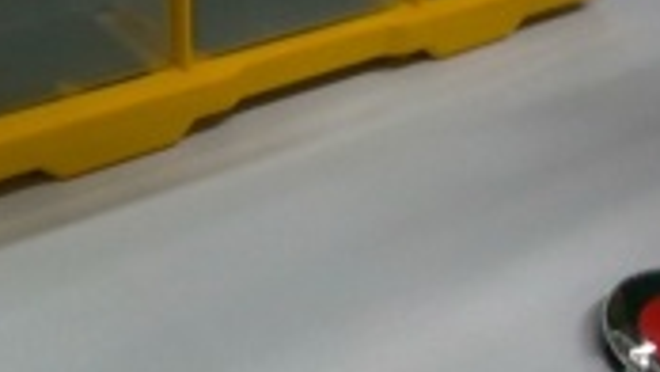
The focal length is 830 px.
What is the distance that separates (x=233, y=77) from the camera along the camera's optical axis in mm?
328

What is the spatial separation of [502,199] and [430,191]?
26 mm

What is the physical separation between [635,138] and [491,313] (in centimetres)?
13.4

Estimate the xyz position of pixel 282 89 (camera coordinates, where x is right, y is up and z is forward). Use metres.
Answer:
(-0.022, 0.041, 0.366)

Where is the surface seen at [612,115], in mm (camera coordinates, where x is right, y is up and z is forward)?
(119, 29, 370)

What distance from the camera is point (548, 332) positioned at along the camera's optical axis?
255 mm

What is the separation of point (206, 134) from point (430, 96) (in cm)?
10.3

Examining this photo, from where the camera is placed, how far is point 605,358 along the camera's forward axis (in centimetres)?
24.8

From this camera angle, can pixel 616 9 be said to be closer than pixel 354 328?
No

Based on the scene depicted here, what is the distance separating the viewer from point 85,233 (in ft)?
0.89

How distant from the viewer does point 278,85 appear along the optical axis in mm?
349

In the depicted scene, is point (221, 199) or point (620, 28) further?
point (620, 28)

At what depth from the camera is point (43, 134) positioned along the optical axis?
0.925 ft

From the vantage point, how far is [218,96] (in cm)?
32.6

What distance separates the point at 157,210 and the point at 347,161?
78mm

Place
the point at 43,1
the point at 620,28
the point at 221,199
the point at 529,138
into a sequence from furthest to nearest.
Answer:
the point at 620,28 > the point at 529,138 > the point at 221,199 > the point at 43,1

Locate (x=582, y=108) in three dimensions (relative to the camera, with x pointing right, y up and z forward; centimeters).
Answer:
(10.7, 3.2, 37.5)

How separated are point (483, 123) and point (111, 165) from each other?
0.505ft

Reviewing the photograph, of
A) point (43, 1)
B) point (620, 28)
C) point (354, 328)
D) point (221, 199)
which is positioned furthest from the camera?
point (620, 28)

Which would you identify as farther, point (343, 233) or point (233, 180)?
point (233, 180)

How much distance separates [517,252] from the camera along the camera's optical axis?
0.940 feet

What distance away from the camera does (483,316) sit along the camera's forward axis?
257 mm

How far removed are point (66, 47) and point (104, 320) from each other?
0.10 metres
